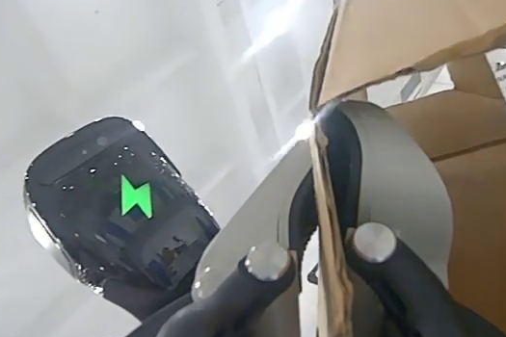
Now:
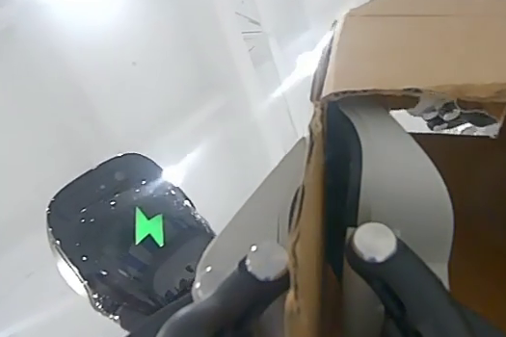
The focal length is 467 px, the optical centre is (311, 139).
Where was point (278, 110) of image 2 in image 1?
[247, 71]
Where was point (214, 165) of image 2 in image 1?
[182, 124]
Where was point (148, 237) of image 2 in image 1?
[136, 207]
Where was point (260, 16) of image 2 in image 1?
out of view
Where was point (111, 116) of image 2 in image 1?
[72, 66]
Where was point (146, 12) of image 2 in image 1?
out of view
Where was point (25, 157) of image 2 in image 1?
out of view
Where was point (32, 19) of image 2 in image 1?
out of view
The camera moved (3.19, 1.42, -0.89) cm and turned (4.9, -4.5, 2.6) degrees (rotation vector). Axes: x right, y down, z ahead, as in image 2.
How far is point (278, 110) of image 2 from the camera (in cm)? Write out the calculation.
Match in image 1: (247, 71)
Lens distortion: small
Without the rotation = (247, 71) rotated by (-4.9, 4.5, -2.6) degrees = (282, 114)
Parallax in x = 282 - 278 = 4 px, too small to triangulate
Depth by eye ≈ 491.1 cm
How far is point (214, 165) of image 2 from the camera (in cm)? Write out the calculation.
Match in image 1: (182, 124)
Lens distortion: small
Without the rotation = (182, 124) rotated by (-4.9, 4.5, -2.6) degrees = (221, 169)
Parallax in x = 221 - 214 = 7 px, too small to triangulate
Depth by eye ≈ 453.6 cm
